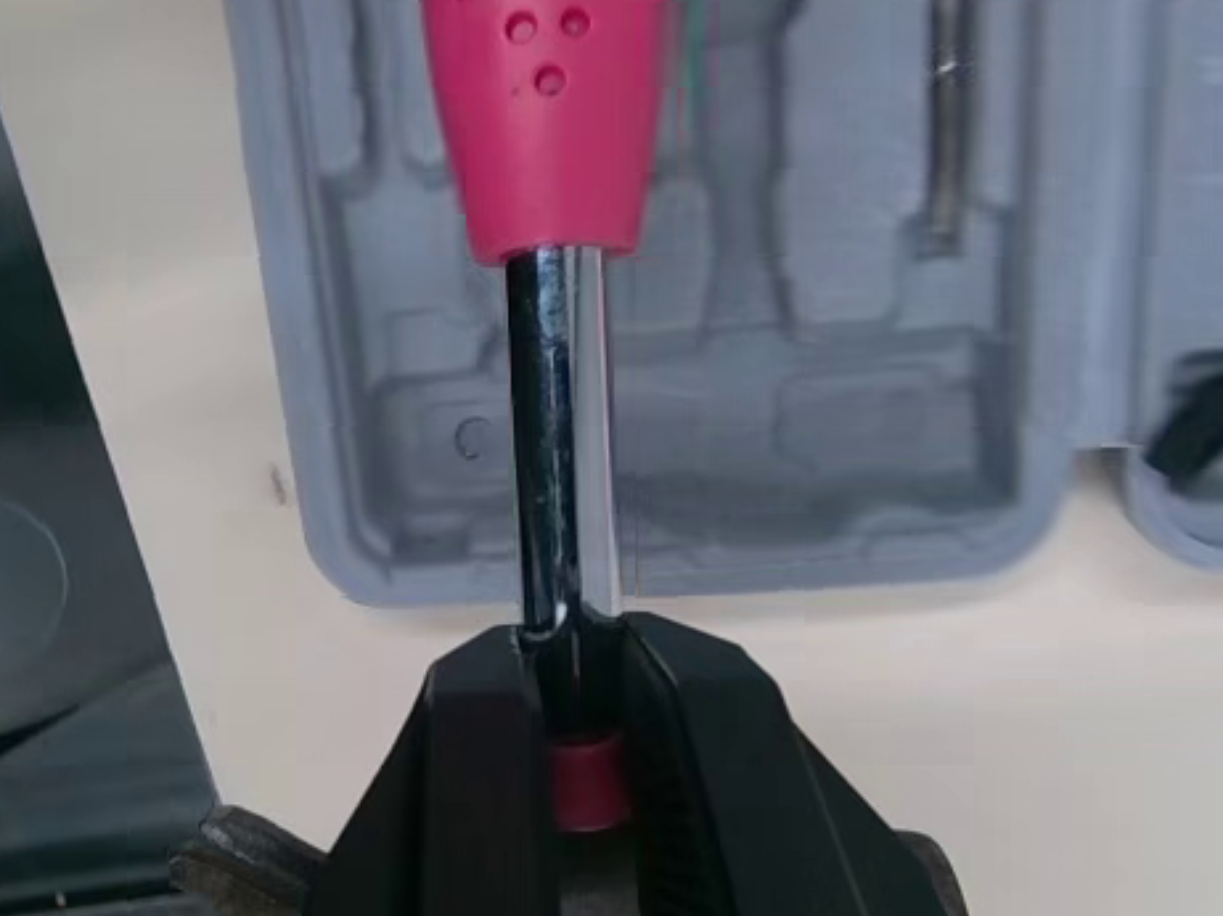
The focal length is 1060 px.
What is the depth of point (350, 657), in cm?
19.8
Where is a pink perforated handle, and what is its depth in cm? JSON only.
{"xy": [546, 9], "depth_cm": 8.9}
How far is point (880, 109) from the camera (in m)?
0.152
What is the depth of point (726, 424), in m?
0.170
